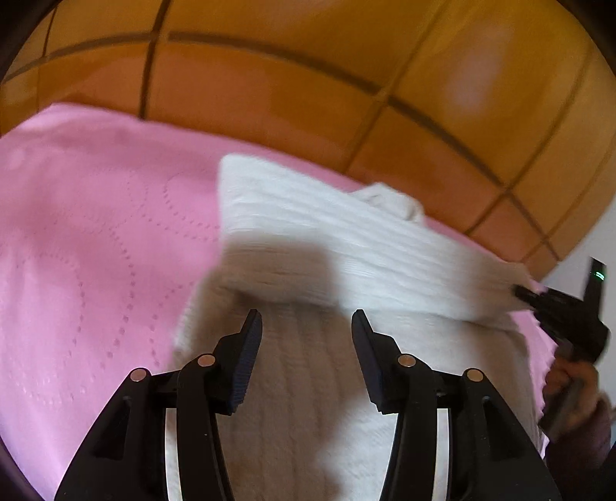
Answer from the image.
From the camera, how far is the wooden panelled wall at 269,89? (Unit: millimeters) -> Roughly 280 mm.
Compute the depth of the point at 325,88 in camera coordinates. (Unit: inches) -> About 11.1 in.
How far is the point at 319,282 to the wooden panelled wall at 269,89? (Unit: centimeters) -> Close to 29.1 cm.
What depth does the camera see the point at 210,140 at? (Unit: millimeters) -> Looks like 288 mm.
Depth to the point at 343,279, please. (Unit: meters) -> That's 0.174 m.
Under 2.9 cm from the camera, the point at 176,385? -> no
